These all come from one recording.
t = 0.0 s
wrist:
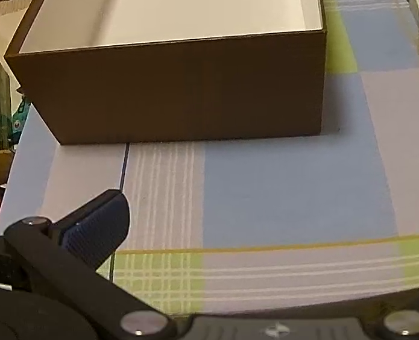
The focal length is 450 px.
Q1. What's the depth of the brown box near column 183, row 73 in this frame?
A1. 307 millimeters.

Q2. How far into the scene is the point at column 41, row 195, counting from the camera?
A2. 374 millimeters.

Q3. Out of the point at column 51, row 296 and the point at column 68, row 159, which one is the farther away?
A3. The point at column 68, row 159.

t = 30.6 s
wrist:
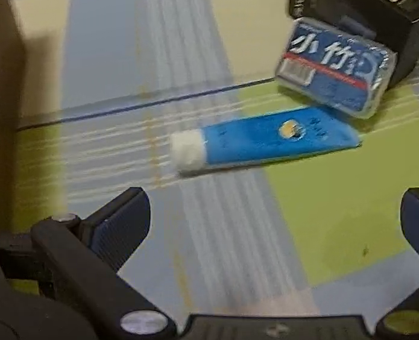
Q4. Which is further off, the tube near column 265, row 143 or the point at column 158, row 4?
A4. The point at column 158, row 4.

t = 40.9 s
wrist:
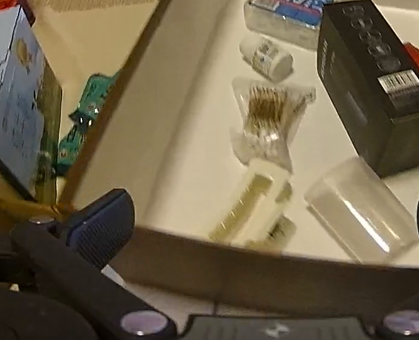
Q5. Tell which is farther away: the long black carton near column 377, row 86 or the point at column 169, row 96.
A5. The point at column 169, row 96.

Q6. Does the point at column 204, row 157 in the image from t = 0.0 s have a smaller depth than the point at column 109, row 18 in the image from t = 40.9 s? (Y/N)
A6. Y.

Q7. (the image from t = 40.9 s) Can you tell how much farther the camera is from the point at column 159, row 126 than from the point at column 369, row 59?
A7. 43 millimeters.

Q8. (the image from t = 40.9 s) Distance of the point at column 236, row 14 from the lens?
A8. 434 millimeters.

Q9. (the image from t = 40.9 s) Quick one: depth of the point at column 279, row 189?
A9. 299 millimeters.

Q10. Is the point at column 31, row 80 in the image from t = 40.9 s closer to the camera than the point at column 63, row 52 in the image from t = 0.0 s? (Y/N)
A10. N.

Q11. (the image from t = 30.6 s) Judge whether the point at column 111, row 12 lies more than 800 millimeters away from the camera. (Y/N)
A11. N.

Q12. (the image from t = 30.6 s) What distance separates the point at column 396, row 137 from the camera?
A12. 322 millimeters.

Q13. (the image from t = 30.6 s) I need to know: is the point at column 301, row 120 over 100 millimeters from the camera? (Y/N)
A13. Y.

